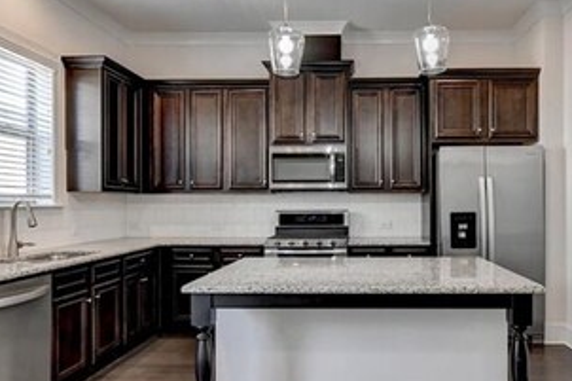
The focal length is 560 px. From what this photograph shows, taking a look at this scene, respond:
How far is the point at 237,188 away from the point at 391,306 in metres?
3.29

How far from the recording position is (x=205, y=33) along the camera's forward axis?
19.3 feet

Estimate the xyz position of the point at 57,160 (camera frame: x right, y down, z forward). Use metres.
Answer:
(-1.81, -0.24, 4.62)

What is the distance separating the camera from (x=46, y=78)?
4.54m

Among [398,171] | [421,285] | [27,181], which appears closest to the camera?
[421,285]

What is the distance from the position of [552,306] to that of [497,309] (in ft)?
7.79

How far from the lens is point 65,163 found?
4.71m

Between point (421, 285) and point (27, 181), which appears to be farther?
point (27, 181)

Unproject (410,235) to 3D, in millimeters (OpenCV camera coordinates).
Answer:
(1280, 467, 5569)

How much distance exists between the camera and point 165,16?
5.37 meters

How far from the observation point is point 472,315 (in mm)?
2762

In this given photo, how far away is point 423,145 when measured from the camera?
521 centimetres

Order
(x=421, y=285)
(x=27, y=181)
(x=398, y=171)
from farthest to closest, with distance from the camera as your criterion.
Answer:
(x=398, y=171) → (x=27, y=181) → (x=421, y=285)

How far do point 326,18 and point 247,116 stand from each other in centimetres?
121

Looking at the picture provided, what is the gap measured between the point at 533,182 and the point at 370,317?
104 inches

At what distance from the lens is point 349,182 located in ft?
17.4

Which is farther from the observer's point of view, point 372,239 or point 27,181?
point 372,239

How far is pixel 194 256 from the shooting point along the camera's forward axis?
17.2 ft

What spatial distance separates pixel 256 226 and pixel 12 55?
2731 mm

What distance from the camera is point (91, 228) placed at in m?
5.14

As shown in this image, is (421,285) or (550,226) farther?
(550,226)

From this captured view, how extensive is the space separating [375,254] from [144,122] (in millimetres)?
2589

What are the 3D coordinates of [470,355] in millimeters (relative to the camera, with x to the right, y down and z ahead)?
(950, 844, 2756)
